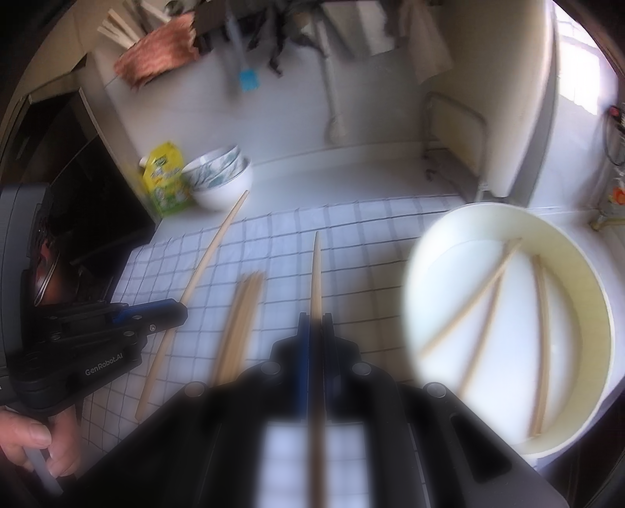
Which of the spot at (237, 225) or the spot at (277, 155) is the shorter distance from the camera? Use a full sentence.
In the comparison between the spot at (237, 225) and the spot at (277, 155), the closer to the camera is the spot at (237, 225).
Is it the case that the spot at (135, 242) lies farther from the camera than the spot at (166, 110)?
Yes.
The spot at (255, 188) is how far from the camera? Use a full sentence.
The depth of the spot at (255, 188) is 19.9 inches.
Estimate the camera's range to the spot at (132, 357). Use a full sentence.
In camera coordinates, the spot at (132, 357) has a depth of 3.8 inches.
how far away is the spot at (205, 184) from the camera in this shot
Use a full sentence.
The depth at the spot at (205, 184) is 15.1 inches.
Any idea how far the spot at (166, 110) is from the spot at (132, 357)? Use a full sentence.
The Euclidean distance from the spot at (166, 110) to the spot at (132, 357) measures 20.5 inches.
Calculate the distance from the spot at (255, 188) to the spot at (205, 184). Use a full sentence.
The direct distance between the spot at (255, 188) and the spot at (205, 184) works out to 5.5 inches.
